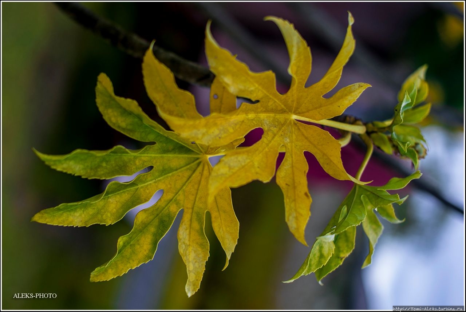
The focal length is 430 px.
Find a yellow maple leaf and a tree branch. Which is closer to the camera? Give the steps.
Yellow maple leaf: pixel (271, 121), depth ≈ 32.6 cm
Tree branch: pixel (135, 44), depth ≈ 40.5 cm
Compare the depths: 32.6 < 40.5
Closer: yellow maple leaf
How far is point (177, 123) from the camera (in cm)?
28.0
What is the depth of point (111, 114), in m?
0.32
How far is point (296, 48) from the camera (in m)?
0.31
